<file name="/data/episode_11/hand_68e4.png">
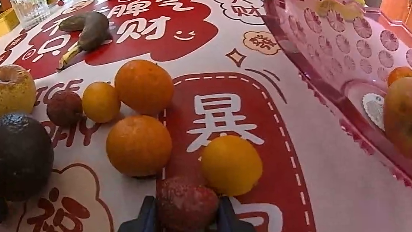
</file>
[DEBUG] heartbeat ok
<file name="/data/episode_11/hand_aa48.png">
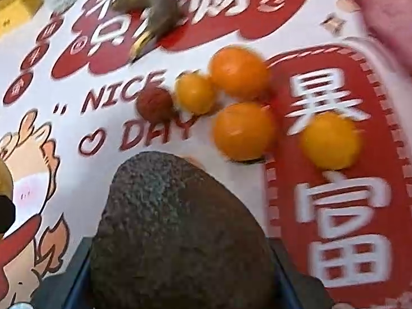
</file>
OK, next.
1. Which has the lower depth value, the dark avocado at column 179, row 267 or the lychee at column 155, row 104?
the dark avocado
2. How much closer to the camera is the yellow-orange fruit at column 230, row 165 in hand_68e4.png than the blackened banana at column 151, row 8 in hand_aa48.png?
9.2 in
